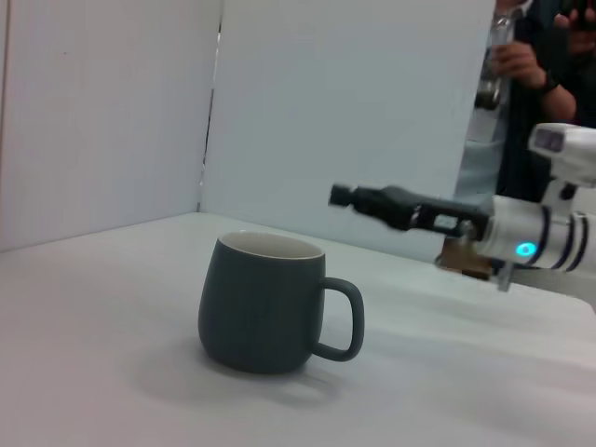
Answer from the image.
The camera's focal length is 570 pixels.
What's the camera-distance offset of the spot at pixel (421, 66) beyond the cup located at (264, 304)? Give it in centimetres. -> 41.9 cm
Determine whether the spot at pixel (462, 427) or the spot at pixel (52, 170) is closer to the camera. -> the spot at pixel (462, 427)
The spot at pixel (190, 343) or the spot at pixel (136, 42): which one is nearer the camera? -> the spot at pixel (190, 343)
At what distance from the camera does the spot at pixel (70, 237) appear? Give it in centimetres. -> 67.9 cm
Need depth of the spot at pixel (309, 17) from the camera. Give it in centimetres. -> 85.1 cm
